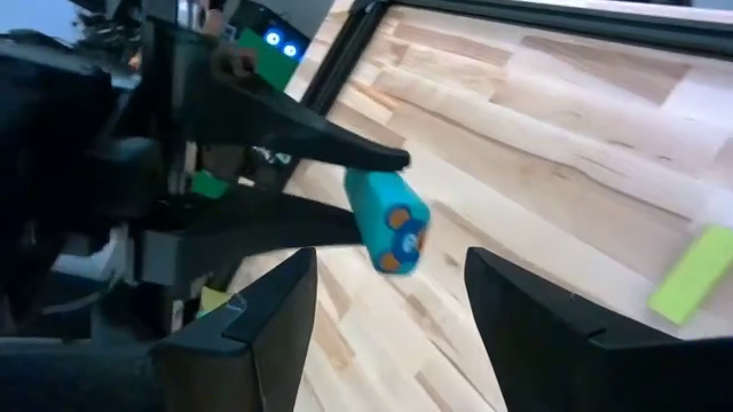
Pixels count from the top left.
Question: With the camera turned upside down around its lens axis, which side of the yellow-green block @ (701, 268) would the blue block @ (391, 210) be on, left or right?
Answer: right

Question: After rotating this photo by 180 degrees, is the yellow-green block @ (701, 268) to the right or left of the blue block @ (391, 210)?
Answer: left

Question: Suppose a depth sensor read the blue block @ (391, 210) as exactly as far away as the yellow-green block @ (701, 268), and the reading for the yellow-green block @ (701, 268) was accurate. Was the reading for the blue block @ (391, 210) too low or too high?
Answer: too high

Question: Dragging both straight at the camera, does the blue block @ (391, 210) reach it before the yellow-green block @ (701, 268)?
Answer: yes

